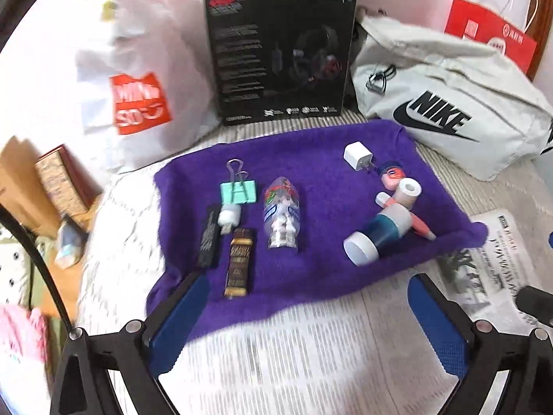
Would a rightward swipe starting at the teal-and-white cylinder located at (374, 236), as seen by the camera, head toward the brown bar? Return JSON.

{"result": "no"}

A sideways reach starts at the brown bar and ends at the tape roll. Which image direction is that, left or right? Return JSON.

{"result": "right"}

